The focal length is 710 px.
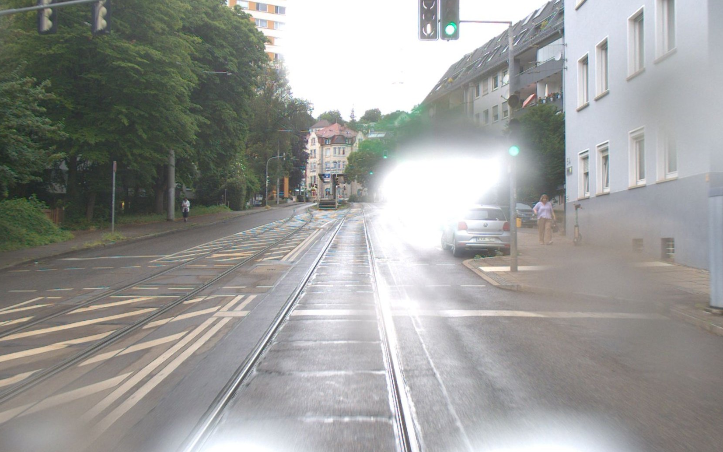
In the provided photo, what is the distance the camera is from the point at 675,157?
17034 millimetres

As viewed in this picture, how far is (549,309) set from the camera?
36.7 ft

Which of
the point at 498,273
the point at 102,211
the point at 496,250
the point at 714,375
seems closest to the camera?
the point at 714,375

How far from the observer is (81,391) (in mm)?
6620

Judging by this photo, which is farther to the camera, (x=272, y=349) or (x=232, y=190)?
(x=232, y=190)

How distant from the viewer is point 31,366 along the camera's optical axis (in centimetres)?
765

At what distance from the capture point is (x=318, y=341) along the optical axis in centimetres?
857

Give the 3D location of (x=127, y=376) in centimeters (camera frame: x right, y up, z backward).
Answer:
(-226, -138, -688)

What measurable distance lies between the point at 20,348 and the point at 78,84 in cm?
2908

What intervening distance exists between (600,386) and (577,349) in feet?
5.66

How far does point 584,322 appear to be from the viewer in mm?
10079

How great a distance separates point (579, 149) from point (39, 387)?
20.2 meters

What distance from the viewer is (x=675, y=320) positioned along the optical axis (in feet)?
33.6

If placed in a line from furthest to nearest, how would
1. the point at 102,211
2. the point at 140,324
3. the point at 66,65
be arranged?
the point at 102,211
the point at 66,65
the point at 140,324

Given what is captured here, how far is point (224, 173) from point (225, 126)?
609 inches

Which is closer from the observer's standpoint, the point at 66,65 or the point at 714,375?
the point at 714,375

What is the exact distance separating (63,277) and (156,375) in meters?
11.5

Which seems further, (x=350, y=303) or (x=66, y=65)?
(x=66, y=65)

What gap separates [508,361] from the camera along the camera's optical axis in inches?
293

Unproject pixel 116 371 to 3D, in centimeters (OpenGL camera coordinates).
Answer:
(-247, -140, -722)

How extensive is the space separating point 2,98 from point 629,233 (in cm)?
1795

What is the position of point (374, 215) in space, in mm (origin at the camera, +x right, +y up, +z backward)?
(1283, 1043, -70791)

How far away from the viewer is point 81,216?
118 feet
